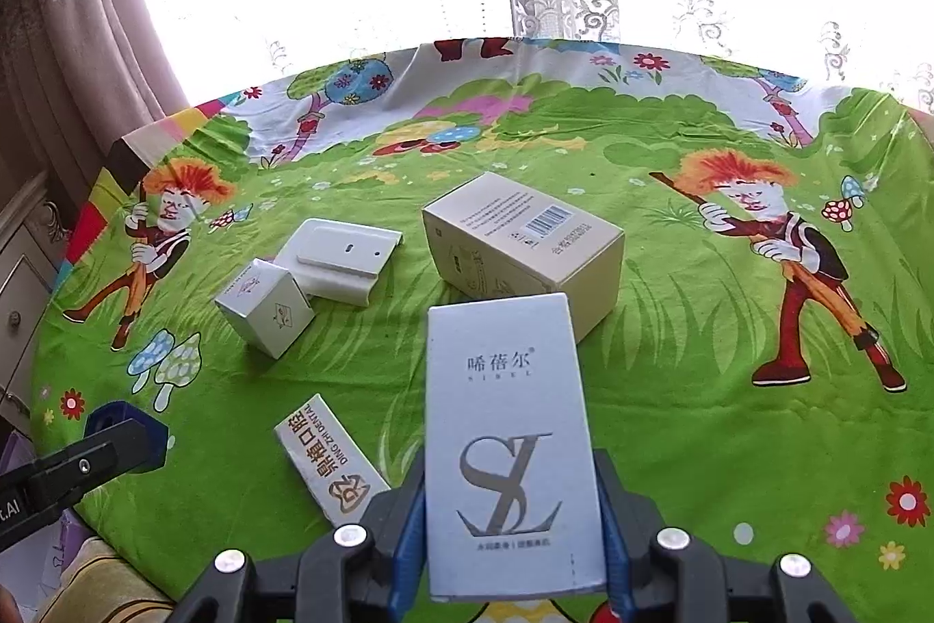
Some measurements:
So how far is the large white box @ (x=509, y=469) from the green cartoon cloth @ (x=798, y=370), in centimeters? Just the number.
18.0
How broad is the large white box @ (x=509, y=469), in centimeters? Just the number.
4.1
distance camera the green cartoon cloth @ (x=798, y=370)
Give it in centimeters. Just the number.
18.8
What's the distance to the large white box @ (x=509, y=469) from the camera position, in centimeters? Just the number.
9.6
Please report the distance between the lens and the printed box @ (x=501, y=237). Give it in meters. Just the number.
0.190
